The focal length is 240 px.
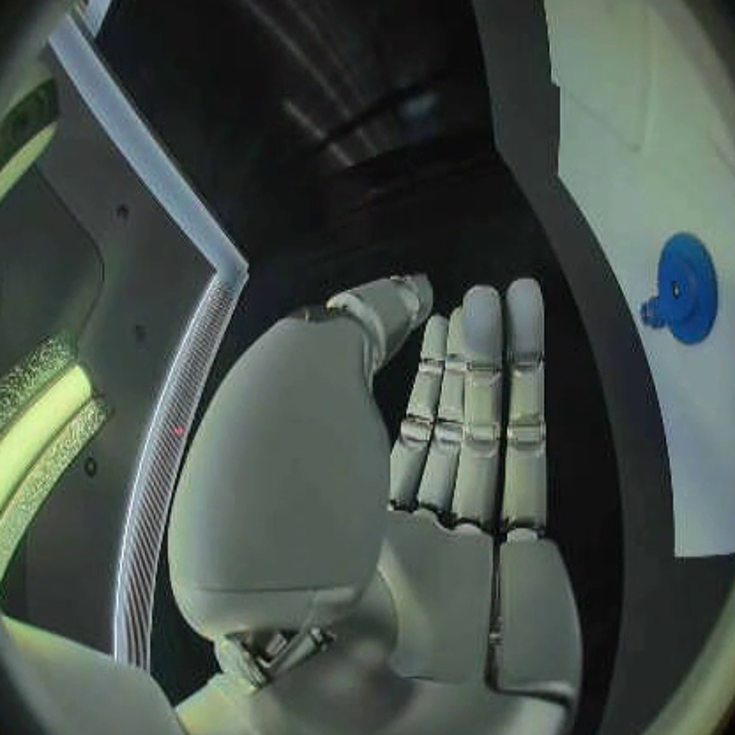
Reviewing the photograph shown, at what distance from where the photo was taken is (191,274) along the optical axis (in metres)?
1.372

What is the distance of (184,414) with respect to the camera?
128.1cm

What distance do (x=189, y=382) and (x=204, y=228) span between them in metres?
0.910

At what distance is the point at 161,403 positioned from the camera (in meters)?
1.179

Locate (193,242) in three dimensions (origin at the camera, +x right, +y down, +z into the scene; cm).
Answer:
(-124.7, -71.9, 137.1)

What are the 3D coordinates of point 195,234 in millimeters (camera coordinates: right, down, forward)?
(-1242, -775, 1372)

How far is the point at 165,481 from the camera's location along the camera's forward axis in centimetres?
113.0

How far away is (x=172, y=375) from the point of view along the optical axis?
1.243m

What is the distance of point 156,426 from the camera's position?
1.135m

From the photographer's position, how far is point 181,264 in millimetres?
1306

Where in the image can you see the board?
[681, 142]

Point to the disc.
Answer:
(688, 287)

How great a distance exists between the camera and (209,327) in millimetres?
1447
